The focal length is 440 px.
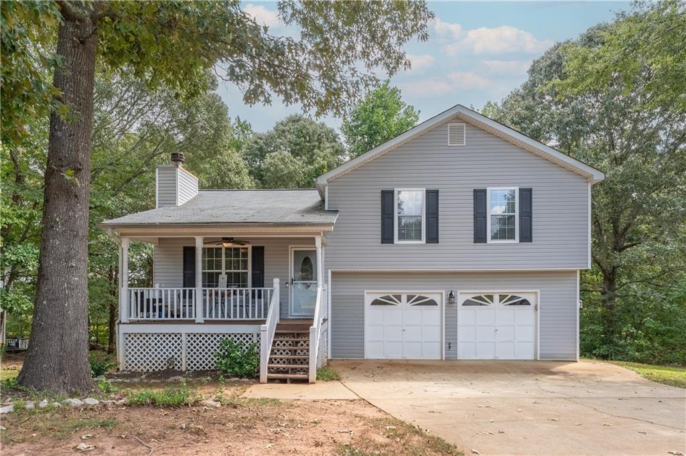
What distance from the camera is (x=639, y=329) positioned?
15766mm

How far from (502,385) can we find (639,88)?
518 inches

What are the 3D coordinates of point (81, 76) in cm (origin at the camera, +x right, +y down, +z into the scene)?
(-433, -252, 726)

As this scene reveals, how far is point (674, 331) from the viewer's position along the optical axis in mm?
15328

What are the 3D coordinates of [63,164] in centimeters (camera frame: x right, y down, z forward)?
(-448, -102, 702)

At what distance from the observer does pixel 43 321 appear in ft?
22.4

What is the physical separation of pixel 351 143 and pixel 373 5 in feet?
68.8

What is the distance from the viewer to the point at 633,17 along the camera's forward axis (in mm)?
11125

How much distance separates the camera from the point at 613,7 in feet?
50.6

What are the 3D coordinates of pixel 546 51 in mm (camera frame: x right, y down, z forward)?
(10225, -8831, 21984)

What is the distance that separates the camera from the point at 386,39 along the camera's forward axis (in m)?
8.88

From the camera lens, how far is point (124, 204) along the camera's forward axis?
54.1 ft

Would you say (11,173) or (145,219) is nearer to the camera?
(145,219)

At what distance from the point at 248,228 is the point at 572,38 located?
1822 cm

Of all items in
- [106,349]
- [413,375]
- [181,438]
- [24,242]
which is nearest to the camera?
[181,438]

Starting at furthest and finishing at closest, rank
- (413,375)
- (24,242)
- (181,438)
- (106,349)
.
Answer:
1. (106,349)
2. (24,242)
3. (413,375)
4. (181,438)

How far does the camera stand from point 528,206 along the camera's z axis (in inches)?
468

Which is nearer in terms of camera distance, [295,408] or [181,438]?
[181,438]

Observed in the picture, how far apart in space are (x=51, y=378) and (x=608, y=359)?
15.7 metres

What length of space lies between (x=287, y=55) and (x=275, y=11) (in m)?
0.92

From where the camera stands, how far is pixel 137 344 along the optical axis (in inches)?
401

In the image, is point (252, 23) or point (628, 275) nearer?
point (252, 23)

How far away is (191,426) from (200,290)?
509cm
